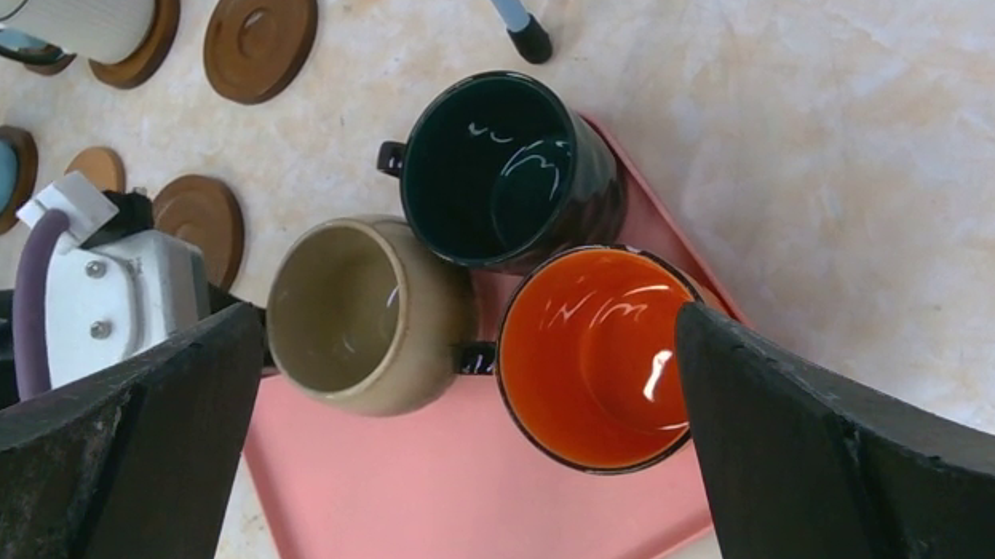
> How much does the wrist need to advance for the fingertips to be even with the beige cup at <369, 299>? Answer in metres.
Still 0.129 metres.
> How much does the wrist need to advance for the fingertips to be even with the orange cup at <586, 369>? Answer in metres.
Still 0.078 metres.
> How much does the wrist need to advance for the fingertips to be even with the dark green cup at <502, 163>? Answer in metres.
Still 0.189 metres.
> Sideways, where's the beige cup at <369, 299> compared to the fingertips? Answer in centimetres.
About 5.8 centimetres left, I think.
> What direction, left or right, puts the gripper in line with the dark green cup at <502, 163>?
Right for the dark green cup at <502, 163>.
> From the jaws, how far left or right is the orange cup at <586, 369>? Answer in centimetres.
Approximately 5.2 centimetres right.
